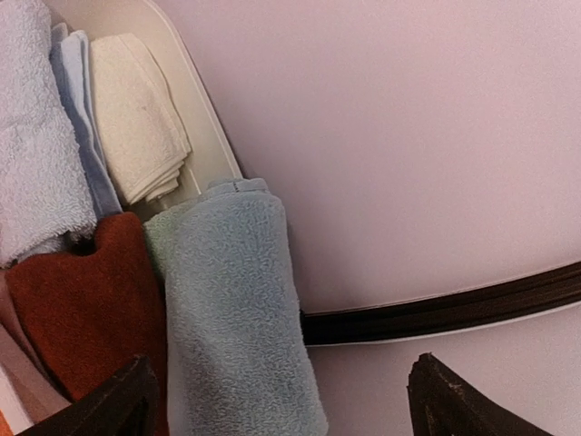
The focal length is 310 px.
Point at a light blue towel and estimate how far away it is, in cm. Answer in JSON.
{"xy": [241, 370], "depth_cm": 14.3}
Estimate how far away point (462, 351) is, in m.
0.275
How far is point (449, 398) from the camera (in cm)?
6.7
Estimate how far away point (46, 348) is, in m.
0.113
